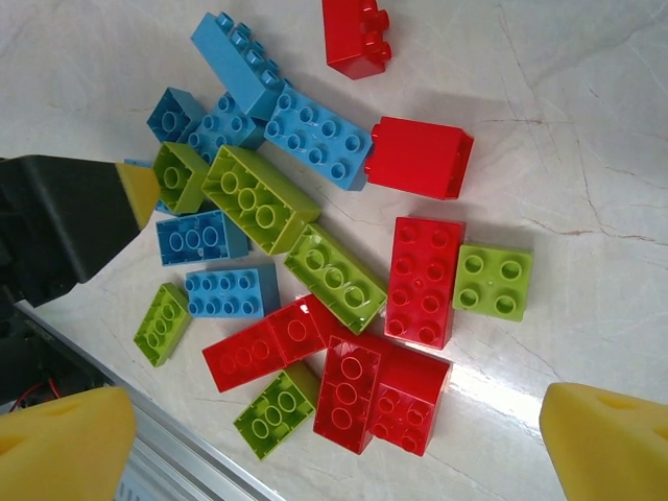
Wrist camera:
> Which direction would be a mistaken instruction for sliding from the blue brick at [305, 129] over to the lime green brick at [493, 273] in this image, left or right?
left
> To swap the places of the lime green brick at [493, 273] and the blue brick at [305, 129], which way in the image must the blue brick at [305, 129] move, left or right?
right
